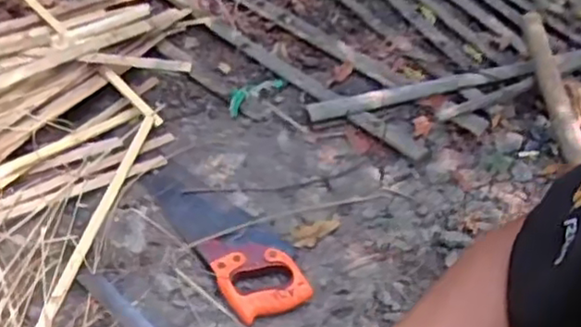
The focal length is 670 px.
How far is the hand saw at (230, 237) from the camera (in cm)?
100.6
